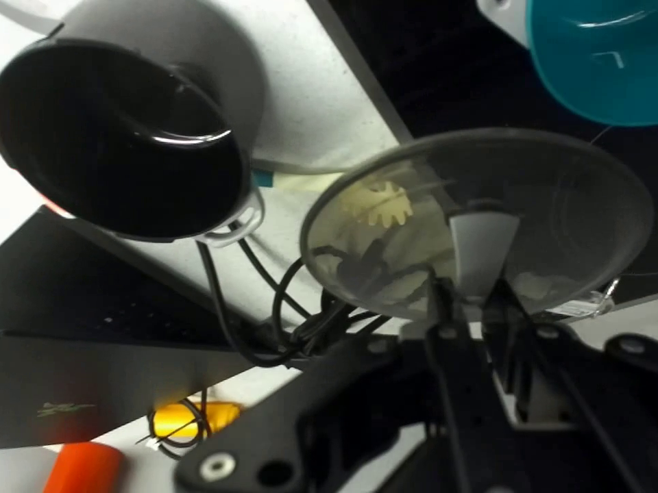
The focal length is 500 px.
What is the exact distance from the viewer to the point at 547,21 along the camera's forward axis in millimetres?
241

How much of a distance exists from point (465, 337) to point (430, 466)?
4.3 cm

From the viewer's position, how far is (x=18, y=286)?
458mm

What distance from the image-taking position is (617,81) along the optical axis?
0.219m

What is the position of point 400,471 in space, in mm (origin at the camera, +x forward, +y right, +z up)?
(85, 12, -39)

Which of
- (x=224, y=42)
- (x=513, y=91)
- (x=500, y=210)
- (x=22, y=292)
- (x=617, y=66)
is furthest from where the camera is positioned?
(x=22, y=292)

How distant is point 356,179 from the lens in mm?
137

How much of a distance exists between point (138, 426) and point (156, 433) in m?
0.086

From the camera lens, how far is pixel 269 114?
0.318 meters

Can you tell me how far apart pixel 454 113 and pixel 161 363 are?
315mm

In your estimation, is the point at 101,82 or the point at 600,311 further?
the point at 600,311

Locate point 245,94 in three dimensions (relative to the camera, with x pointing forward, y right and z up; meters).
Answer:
(0.269, -0.043, 0.080)

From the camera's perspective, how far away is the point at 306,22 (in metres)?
0.274

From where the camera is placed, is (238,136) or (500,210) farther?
(238,136)

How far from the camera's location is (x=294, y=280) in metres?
0.442

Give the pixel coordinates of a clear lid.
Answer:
(482, 236)

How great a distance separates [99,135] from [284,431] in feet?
0.849

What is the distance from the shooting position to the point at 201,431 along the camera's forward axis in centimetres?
59.6
